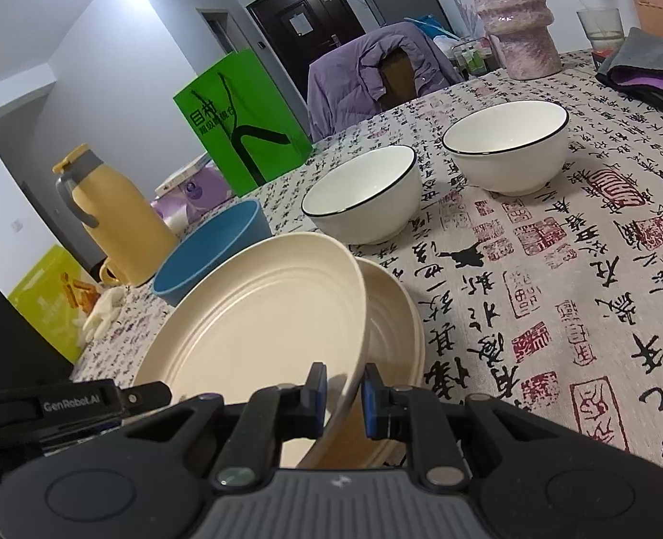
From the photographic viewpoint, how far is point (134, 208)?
0.631 meters

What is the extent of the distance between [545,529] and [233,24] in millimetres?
4756

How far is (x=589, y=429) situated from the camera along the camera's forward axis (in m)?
0.121

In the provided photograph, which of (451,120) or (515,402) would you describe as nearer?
(515,402)

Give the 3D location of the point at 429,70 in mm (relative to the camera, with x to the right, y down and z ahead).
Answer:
(330, -695, 1065)

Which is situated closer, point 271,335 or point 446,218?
point 271,335

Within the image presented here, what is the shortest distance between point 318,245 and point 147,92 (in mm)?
3285

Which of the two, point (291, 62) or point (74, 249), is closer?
point (74, 249)

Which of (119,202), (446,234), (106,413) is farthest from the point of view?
(119,202)

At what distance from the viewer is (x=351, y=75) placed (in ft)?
3.881

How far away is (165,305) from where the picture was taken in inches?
19.93

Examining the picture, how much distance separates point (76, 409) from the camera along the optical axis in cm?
13.0

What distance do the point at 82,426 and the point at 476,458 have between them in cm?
17.2

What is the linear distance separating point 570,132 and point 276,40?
16.499ft

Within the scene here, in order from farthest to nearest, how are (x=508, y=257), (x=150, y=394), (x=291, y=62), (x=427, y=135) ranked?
(x=291, y=62) → (x=427, y=135) → (x=508, y=257) → (x=150, y=394)

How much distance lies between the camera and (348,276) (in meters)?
0.186

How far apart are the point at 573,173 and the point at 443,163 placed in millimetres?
166

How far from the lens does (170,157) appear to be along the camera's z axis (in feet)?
9.736

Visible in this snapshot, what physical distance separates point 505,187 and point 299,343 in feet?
0.669

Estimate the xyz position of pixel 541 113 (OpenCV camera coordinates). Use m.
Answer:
(0.192, -0.147, 0.266)

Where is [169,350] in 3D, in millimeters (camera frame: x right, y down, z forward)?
(-123, 60, 245)

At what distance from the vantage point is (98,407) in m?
0.144

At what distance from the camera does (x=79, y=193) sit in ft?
1.846
